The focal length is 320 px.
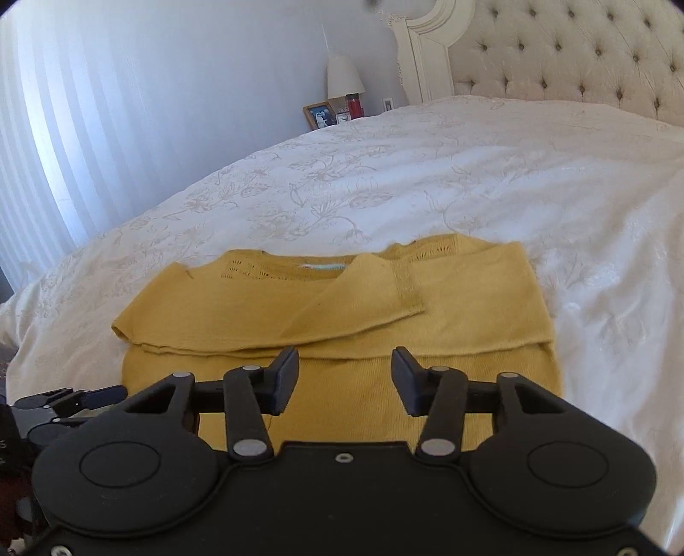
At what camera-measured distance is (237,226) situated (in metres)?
0.494

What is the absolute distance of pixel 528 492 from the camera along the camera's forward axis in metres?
0.039

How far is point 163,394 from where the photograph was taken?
0.250ft

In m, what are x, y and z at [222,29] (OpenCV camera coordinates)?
(-0.616, -1.242, 1.128)

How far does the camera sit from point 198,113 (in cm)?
123.6

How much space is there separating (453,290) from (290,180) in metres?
0.447

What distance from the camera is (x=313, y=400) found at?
0.212m

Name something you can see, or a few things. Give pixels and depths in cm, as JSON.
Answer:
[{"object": "sweater", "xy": [449, 308], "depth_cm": 25.6}, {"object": "small pale blue label", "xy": [325, 266], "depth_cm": 35.5}]

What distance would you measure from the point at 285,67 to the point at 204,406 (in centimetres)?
182.3

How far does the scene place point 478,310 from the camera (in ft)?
0.806

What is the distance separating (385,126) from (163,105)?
103.4 cm

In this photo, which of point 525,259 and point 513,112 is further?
point 513,112

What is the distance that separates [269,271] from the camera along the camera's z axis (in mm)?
374

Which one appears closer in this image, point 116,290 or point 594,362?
point 594,362

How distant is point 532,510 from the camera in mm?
35

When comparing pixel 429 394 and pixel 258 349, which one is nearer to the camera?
pixel 429 394

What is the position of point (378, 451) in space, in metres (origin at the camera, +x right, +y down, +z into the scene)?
(0.006, 0.034, 0.056)

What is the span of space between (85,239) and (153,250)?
991 millimetres
